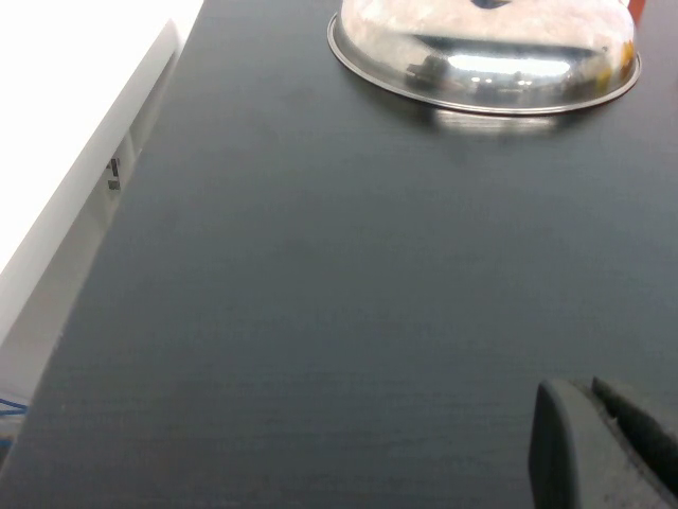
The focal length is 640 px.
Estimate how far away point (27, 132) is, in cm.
45.0
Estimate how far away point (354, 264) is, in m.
0.296
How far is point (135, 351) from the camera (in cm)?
25.5
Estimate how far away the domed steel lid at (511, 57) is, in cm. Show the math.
Real size ≈ 21.1 cm
Edge pixels: (338, 57), (638, 57)
Size in the image = 638 - 338 = 300 px
Distance = focal length × real size / size in the image = 640 × 21.1 / 300 = 45.0 cm
